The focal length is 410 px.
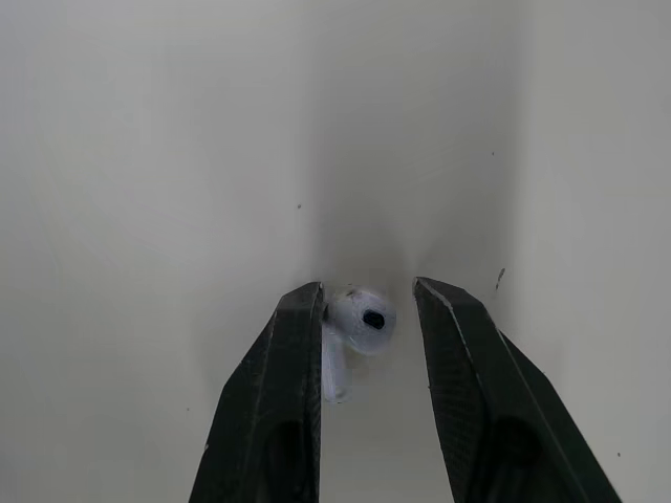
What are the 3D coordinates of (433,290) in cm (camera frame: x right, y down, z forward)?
(2.1, 0.8, 8.5)

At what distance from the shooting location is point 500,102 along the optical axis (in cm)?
9.6

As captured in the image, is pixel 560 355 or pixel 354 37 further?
pixel 560 355

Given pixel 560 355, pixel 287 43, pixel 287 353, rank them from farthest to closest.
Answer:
pixel 560 355 → pixel 287 43 → pixel 287 353

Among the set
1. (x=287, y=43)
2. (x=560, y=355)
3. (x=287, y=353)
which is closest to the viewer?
(x=287, y=353)

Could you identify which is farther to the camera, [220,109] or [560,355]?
[560,355]

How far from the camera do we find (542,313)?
111 mm

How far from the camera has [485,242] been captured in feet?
0.347

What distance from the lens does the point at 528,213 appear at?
4.12 inches

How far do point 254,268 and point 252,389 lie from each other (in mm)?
44

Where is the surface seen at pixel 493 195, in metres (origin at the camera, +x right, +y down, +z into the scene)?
(0.041, -0.015, 0.103)

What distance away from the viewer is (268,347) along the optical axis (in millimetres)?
70

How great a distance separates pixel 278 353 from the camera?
0.226 feet

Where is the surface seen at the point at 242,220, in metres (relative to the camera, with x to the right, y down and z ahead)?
(-0.023, -0.008, 0.100)

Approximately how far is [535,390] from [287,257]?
0.209 ft

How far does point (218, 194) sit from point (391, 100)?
4.8cm

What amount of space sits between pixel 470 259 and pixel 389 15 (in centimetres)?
6.3

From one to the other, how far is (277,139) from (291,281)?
3.6 centimetres

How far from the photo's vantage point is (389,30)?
90mm

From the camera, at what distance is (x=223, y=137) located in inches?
3.72

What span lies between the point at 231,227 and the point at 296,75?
0.040 m

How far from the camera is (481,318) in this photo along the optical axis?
7.2 cm
